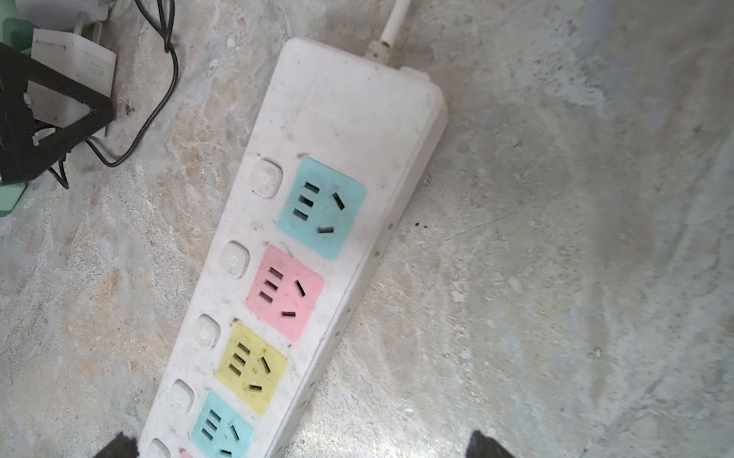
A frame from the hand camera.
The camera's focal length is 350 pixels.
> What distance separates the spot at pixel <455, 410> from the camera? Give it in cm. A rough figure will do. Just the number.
18
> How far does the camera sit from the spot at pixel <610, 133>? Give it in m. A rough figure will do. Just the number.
0.16
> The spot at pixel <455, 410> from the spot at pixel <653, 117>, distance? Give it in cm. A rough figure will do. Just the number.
14
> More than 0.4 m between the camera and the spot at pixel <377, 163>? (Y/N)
N
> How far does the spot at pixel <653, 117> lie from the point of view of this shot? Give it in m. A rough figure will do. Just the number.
0.16
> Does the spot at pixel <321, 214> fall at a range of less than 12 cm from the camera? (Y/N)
N
